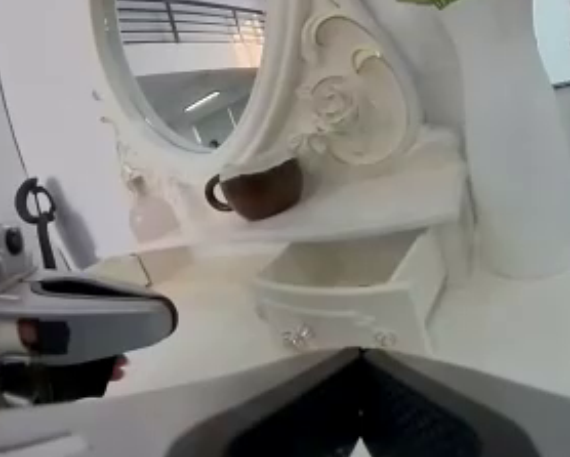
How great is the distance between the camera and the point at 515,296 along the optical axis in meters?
0.206

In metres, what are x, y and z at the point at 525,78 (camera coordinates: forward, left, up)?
(0.164, -0.170, 0.109)

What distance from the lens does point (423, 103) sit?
0.309 meters

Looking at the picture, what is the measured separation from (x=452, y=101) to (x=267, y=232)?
0.252 meters

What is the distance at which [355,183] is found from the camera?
36.6cm

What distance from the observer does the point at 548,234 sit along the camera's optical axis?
0.633 feet

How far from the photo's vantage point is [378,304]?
18.0 centimetres

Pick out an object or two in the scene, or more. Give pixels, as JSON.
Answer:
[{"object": "drawer", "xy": [347, 283]}]

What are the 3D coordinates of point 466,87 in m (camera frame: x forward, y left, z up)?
(0.207, -0.144, 0.117)

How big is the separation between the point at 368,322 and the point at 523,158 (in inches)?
6.71

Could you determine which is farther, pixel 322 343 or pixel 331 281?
pixel 331 281

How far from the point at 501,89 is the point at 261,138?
0.307 metres

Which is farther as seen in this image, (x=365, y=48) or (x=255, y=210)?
(x=255, y=210)

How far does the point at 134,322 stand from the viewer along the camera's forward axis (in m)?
0.159

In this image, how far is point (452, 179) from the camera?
0.845ft

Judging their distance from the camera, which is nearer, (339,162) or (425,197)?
(425,197)

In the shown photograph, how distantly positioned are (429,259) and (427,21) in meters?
0.262

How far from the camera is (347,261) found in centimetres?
31.6
